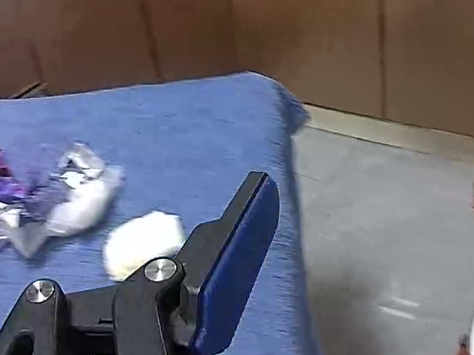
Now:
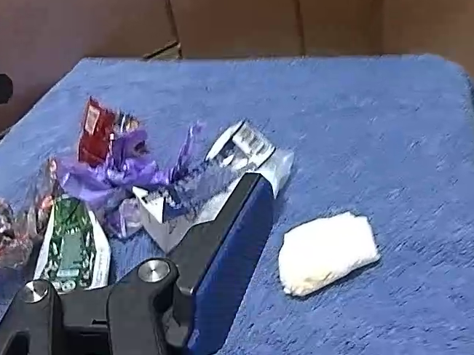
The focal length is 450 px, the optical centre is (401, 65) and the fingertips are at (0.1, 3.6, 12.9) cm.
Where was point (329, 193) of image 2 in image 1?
[150, 198]
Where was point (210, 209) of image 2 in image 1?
[55, 216]
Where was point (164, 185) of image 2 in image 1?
[20, 200]
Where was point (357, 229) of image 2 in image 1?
[167, 225]
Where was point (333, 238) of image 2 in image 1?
[145, 233]
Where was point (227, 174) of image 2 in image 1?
[67, 187]
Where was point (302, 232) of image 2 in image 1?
[122, 230]
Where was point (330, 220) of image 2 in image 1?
[143, 218]
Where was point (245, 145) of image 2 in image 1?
[82, 163]
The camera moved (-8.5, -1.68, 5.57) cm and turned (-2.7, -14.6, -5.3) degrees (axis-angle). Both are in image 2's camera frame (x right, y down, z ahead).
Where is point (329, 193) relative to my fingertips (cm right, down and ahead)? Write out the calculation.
In image 1: (150, 198)
Lens distortion: too large to triangulate
Depth ≈ 35.7 cm
Right of the camera ≈ -6.0 cm
Down from the camera ≈ 10.5 cm
Offset = (right, down, depth) − fingertips = (-6.0, 10.5, 35.7) − (0.1, 3.6, 12.9) = (-6.1, 6.9, 22.8) cm
If I closed now, would that point be between the fingertips? no
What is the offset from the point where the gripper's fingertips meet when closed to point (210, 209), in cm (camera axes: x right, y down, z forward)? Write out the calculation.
In image 1: (55, 216)
Lens distortion: too large to triangulate
Depth ≈ 30.6 cm
Right of the camera ≈ -14.5 cm
Down from the camera ≈ 10.9 cm
Offset = (right, down, depth) − fingertips = (-14.5, 10.9, 30.6) − (0.1, 3.6, 12.9) = (-14.6, 7.3, 17.7) cm
If I closed now, would that point be between the fingertips? no
